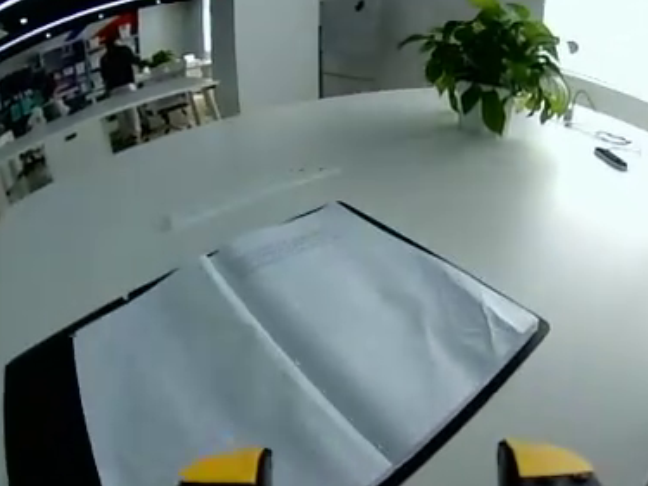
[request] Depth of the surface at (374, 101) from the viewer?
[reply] 45 in.
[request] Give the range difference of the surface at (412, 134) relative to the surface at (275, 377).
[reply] 21 in.
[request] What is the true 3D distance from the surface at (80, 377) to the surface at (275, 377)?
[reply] 8 in.
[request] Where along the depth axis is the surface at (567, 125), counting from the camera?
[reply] 39 in.
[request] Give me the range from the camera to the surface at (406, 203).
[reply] 19 in.
